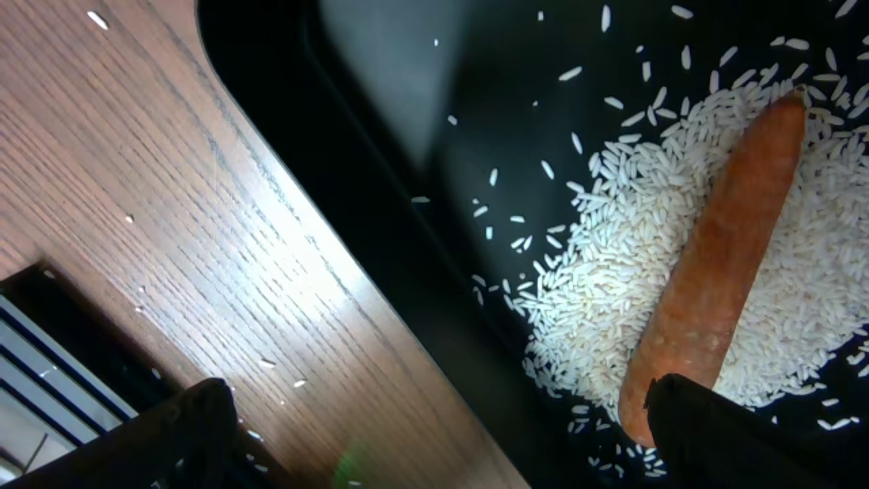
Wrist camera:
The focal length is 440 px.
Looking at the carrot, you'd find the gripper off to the left in this shot.
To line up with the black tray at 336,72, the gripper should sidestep left.
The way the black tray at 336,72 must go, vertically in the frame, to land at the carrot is down.
